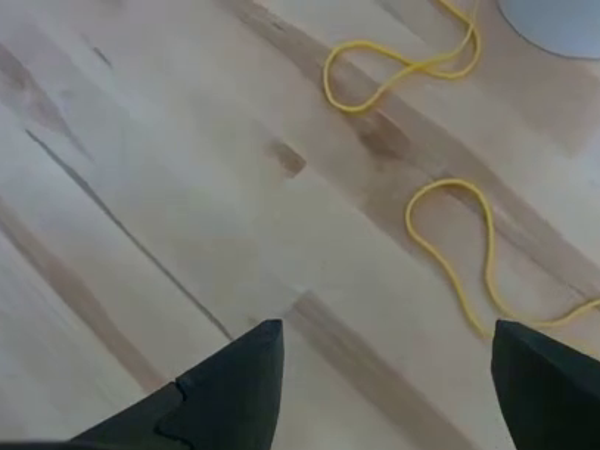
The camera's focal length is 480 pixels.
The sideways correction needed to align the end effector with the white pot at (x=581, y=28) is 0.094 m right.
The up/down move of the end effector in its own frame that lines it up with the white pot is 0.080 m up.
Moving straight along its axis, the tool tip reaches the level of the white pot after 0.146 m.
